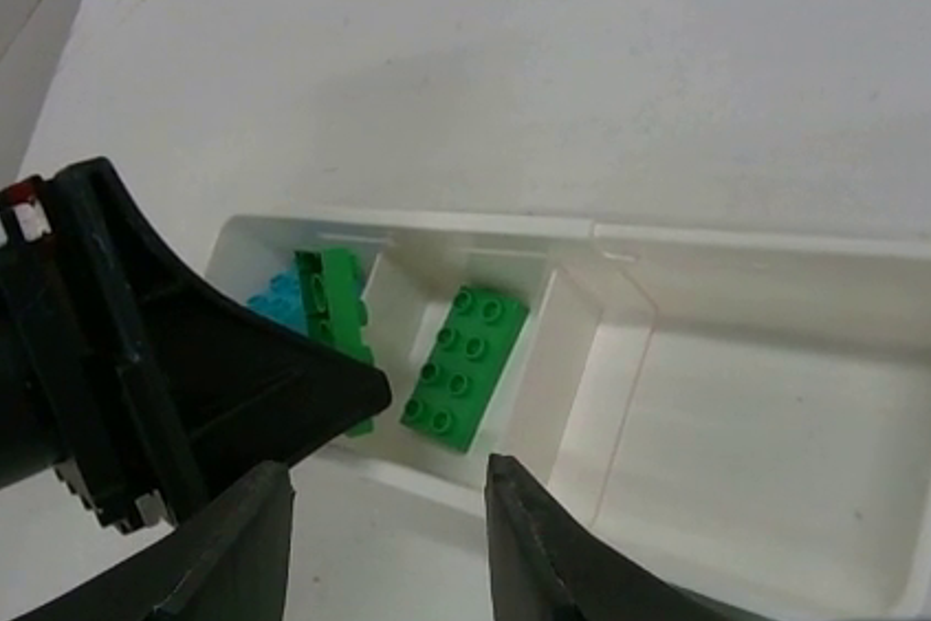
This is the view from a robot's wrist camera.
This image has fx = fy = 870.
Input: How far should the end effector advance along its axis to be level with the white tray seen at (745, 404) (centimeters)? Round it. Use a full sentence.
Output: The axial distance from the jaws to the white tray seen at (745, 404) is 9 centimeters.
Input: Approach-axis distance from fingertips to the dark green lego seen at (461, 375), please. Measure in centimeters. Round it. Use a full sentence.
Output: Measured along the approach axis, the fingertips are short of the dark green lego seen at (461, 375) by 14 centimeters.
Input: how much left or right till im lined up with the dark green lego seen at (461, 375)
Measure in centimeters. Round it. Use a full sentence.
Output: The TCP must translate sideways to align with the dark green lego seen at (461, 375), by 2 centimeters right.
